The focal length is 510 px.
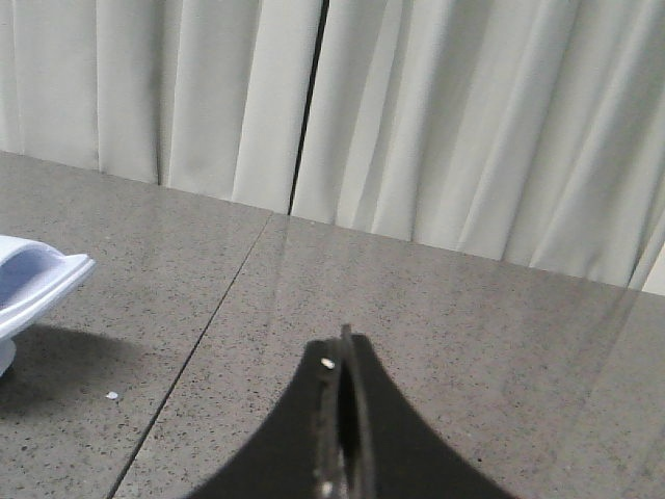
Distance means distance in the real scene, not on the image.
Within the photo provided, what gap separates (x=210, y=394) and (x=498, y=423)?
0.236 meters

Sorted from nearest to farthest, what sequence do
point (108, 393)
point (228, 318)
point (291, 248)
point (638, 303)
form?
point (108, 393) → point (228, 318) → point (291, 248) → point (638, 303)

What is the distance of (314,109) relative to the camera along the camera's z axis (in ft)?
2.302

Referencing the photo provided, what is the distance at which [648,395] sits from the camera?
51.2 centimetres

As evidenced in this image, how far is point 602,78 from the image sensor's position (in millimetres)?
671

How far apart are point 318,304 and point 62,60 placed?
0.502 metres

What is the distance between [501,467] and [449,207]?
0.430m

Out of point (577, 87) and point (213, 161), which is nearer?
point (577, 87)

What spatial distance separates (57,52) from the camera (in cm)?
70.7

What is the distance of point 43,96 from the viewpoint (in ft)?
2.399

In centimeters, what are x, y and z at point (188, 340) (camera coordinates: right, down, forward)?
(-12.2, 8.9, 44.7)

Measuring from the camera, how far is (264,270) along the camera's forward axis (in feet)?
1.939

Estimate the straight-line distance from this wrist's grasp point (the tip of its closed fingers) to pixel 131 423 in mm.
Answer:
288

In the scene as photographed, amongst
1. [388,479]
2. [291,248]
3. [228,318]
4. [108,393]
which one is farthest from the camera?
[291,248]

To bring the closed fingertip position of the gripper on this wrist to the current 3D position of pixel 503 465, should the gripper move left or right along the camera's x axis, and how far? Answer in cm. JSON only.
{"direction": "right", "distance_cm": 12.7}

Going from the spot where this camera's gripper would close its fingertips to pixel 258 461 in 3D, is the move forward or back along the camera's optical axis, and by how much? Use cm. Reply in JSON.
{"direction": "back", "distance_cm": 4.7}

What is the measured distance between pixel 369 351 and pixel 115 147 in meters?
0.738

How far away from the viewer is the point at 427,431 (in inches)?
3.00

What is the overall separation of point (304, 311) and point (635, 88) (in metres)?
0.516

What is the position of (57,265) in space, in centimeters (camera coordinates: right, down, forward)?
(-18.8, 1.9, 35.6)

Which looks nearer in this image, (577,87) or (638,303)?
(577,87)

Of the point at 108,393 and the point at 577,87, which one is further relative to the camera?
the point at 577,87

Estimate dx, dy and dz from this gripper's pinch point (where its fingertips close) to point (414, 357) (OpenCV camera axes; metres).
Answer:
(0.078, 0.083, 0.375)

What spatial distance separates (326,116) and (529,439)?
463mm

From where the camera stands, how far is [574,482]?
383mm

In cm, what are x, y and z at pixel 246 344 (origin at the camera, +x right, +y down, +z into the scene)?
(-7.4, 9.5, 45.7)

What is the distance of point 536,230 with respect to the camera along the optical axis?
759 millimetres
